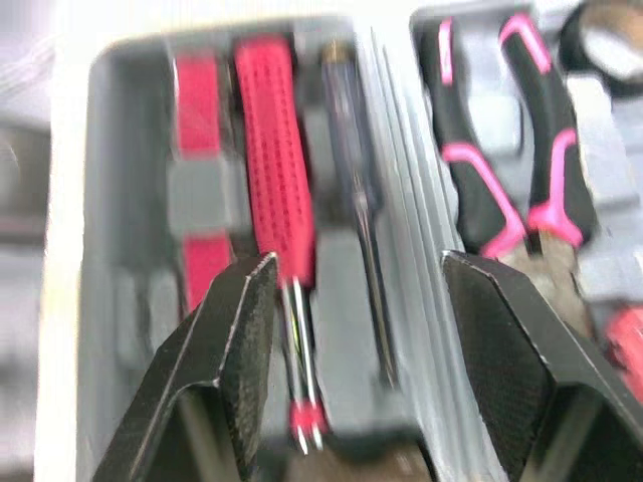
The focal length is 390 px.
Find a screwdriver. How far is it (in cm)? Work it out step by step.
Location: (352, 143)
Endpoints: (332, 42), (397, 385)
Size in pixels = √((397 − 332)² + (385 − 42)²) = 349 px
Physical size ≈ 13.2 cm
Depth = focal length × physical size ÷ size in pixels = 390 × 13.2 ÷ 349 = 14.8 cm
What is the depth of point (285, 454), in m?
0.124
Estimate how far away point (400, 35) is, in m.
0.155
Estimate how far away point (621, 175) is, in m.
0.142
